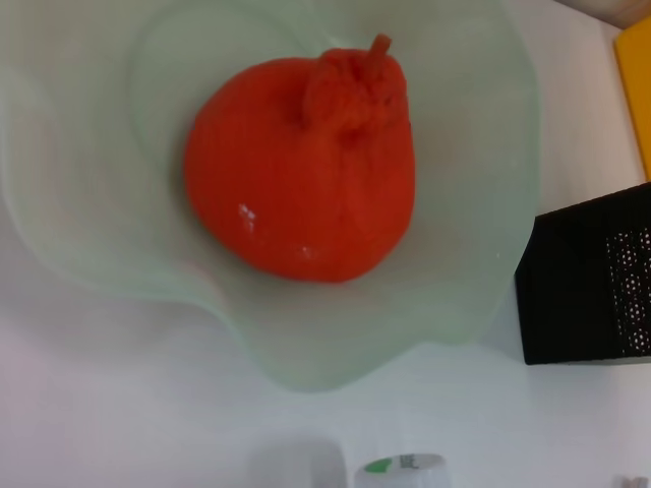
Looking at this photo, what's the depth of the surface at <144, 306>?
~0.211 metres
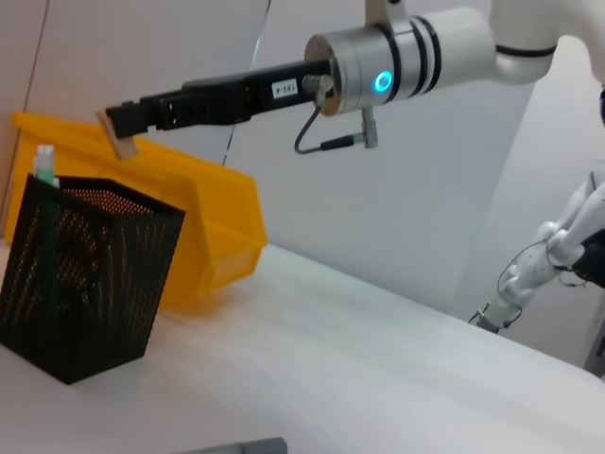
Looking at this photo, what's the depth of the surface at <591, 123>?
~2.341 metres
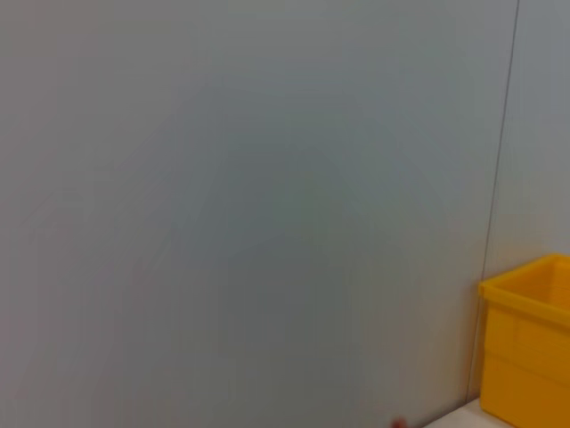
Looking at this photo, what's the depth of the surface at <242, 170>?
~0.300 metres
